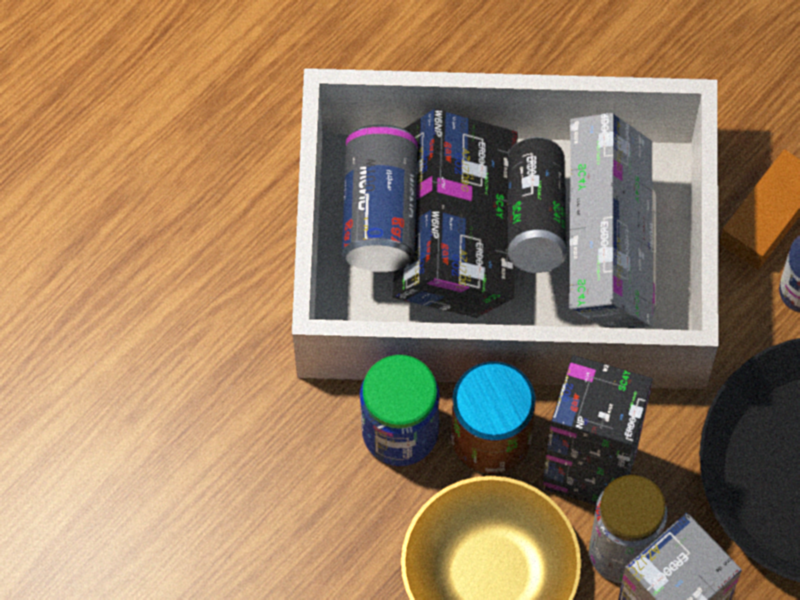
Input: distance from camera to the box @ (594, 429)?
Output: Roughly 2.70 m
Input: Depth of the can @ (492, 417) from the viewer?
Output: Roughly 2.80 m
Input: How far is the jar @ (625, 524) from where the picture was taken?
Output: Roughly 2.72 m
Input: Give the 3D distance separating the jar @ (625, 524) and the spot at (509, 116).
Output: Roughly 0.44 m
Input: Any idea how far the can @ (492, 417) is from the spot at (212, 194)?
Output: Roughly 0.38 m
